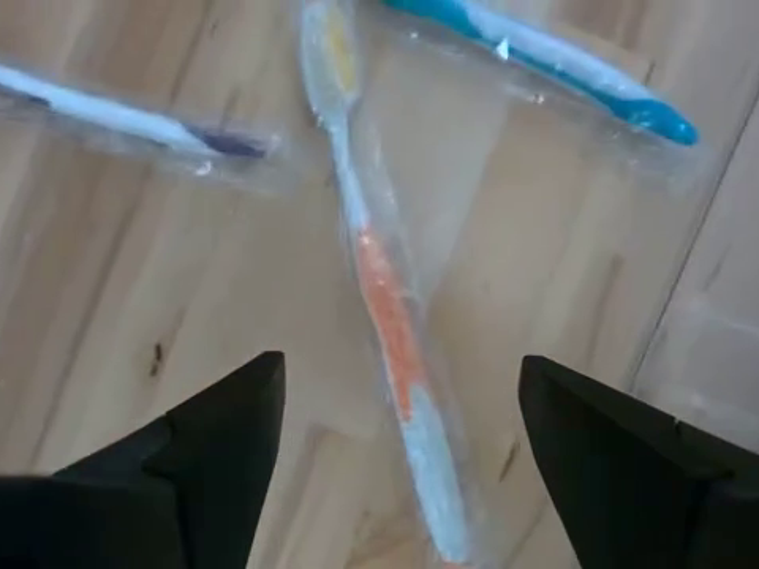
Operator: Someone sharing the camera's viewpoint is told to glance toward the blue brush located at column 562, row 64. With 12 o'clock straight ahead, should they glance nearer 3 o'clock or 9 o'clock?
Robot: 3 o'clock
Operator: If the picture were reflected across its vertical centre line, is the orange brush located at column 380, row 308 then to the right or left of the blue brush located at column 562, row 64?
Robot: Right
